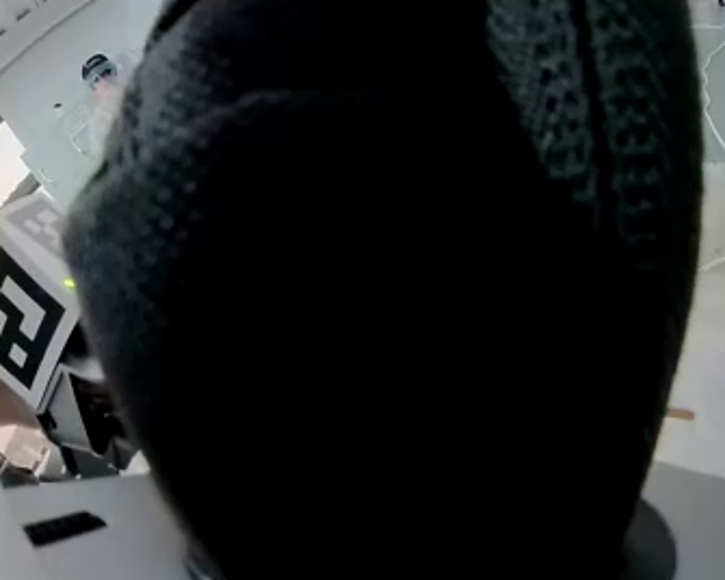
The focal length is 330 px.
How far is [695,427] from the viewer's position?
421mm

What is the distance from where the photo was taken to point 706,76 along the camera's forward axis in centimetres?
59.8

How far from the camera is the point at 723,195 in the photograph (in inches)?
18.08

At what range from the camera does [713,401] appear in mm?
416

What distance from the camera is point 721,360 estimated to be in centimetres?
43.8
